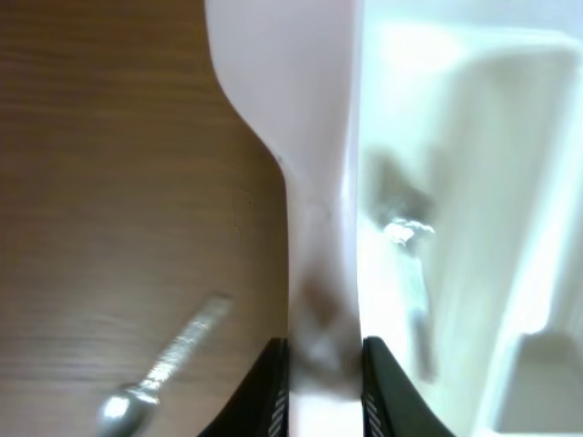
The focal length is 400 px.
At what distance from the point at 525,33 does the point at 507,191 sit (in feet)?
0.25

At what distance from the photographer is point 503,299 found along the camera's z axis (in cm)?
22.6

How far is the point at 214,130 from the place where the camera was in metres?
0.20

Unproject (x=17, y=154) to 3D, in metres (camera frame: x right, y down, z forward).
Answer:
(-0.139, -0.033, 0.215)

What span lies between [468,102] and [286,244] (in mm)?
121

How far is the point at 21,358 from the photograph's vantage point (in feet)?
0.87

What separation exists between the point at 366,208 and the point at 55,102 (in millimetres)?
163

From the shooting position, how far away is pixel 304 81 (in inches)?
5.04

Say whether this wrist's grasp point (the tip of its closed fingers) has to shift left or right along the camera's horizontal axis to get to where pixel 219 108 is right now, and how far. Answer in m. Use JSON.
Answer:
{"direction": "left", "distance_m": 0.044}

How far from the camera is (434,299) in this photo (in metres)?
0.23

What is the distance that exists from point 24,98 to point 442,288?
24.1 cm

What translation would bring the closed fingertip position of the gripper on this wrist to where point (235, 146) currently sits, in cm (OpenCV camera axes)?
(-3.7, -7.1, 11.2)

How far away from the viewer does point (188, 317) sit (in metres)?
0.25

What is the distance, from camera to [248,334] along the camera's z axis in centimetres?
24.8

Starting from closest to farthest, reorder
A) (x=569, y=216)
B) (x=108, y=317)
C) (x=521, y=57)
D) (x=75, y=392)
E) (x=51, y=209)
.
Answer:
1. (x=521, y=57)
2. (x=569, y=216)
3. (x=51, y=209)
4. (x=108, y=317)
5. (x=75, y=392)

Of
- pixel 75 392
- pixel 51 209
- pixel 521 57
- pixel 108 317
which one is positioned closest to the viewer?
pixel 521 57

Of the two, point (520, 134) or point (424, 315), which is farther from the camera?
point (424, 315)

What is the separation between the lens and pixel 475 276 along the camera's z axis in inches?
8.72

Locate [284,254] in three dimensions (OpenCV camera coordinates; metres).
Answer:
(-0.003, 0.020, 0.227)

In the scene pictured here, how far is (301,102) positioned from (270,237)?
106 mm

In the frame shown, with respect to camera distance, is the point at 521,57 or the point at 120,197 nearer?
the point at 521,57

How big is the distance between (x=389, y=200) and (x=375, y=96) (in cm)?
5.4

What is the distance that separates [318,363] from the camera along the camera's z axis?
0.316 ft

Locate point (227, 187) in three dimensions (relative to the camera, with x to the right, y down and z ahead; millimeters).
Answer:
(-33, -16, 215)

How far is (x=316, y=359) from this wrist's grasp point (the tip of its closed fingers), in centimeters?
0.3

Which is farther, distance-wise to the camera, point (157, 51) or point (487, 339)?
point (487, 339)

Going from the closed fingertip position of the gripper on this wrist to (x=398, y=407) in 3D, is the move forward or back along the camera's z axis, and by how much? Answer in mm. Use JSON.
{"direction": "back", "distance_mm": 34}
